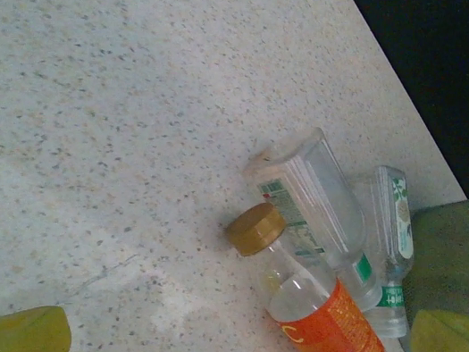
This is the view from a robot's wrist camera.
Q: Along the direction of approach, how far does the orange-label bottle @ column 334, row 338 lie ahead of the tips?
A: Roughly 10.5 cm
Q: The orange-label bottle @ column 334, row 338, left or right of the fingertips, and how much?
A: 6.7 cm to the right
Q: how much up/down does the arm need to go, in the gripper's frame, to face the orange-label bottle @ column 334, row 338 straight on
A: 12.4 cm down
